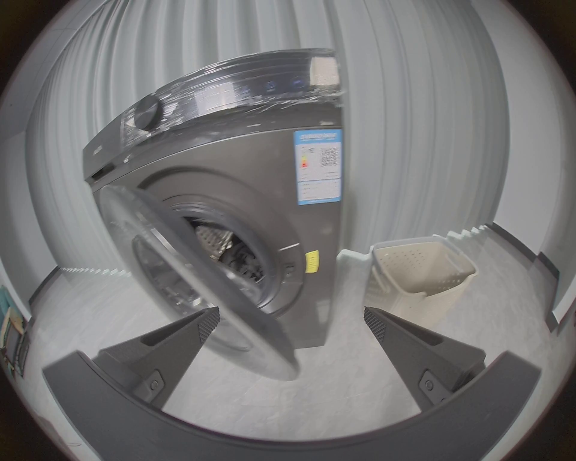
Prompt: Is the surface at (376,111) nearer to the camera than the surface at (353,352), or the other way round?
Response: The surface at (353,352), it seems.

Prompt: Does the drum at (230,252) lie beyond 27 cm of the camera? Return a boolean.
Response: True

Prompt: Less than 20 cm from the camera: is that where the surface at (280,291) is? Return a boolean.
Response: False

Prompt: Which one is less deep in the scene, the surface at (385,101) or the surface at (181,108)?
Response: The surface at (181,108), by the look of it.

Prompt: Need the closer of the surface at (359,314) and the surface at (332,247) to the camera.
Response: The surface at (332,247) is nearer.

